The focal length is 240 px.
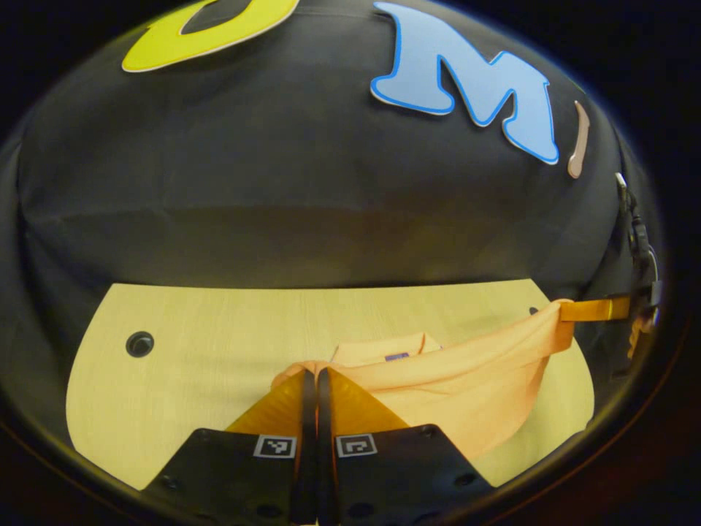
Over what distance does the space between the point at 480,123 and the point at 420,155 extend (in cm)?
14.4

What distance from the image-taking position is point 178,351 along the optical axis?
261 millimetres

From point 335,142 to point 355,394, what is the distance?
0.31 m

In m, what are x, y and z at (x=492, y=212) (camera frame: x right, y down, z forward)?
(0.294, -0.114, 0.405)

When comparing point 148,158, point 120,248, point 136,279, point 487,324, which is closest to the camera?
point 148,158

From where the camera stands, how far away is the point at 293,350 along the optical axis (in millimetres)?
322

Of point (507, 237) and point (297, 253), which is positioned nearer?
point (297, 253)

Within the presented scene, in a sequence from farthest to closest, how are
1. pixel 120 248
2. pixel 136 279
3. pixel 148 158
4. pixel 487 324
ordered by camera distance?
1. pixel 487 324
2. pixel 136 279
3. pixel 120 248
4. pixel 148 158

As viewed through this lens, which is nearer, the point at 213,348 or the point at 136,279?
the point at 213,348

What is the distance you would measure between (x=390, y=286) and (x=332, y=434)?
1.388 feet

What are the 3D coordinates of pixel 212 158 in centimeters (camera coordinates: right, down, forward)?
(-17.9, -16.4, 24.7)

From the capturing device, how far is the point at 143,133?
186 mm

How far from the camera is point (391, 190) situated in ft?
1.08

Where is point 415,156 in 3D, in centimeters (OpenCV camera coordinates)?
(10.2, -17.6, 30.3)

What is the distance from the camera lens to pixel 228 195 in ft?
0.93

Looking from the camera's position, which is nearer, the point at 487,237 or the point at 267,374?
the point at 267,374

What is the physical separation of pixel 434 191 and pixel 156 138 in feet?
1.44

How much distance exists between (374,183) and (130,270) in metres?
0.49

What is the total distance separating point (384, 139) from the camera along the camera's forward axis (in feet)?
0.92

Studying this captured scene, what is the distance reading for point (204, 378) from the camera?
24.0 centimetres

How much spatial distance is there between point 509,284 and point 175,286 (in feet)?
2.82

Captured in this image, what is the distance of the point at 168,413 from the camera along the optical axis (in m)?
0.17

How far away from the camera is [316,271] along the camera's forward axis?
1.337 ft
